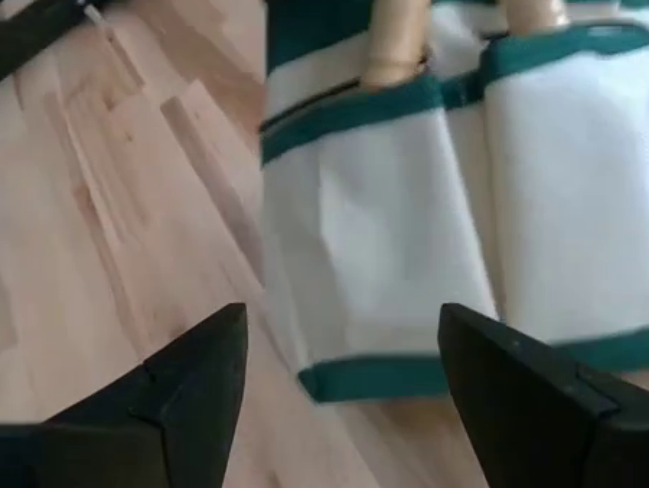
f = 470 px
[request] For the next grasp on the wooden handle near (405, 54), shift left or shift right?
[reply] right
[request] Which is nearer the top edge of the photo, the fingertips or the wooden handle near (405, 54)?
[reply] the wooden handle near (405, 54)
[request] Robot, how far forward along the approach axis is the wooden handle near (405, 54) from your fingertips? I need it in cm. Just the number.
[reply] 5.9
